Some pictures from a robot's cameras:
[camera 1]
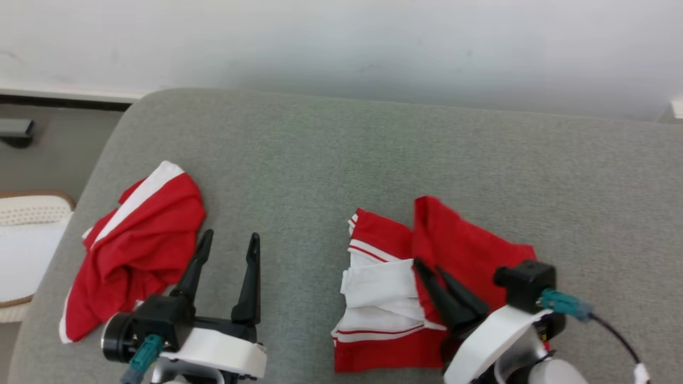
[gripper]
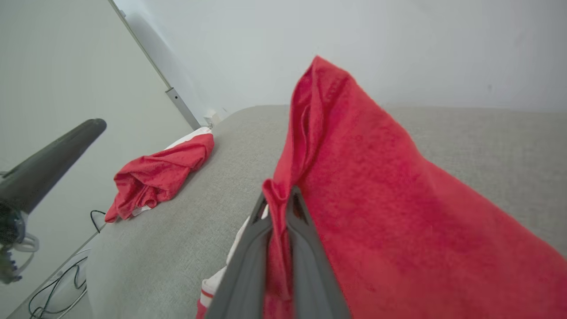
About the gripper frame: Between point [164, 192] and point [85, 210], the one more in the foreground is point [164, 192].
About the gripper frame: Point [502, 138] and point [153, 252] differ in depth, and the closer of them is point [502, 138].
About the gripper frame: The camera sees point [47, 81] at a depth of seventy-two centimetres.
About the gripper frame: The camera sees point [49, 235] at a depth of seventy-eight centimetres.
